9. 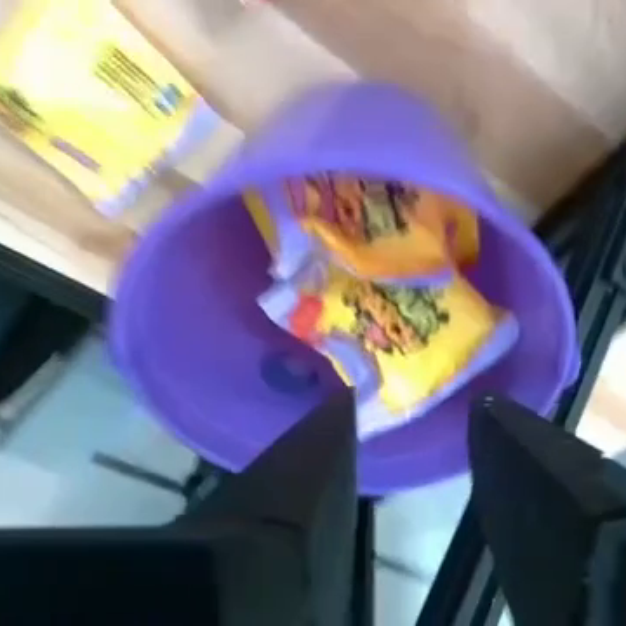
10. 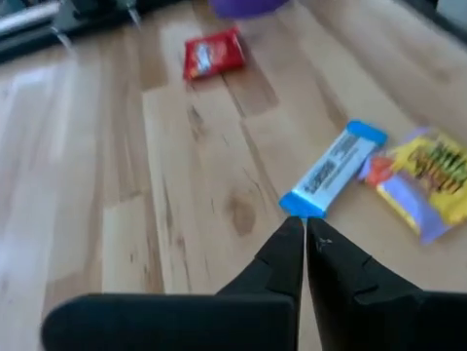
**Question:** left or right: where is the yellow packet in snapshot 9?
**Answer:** Left.

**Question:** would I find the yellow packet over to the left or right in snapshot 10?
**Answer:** Right.

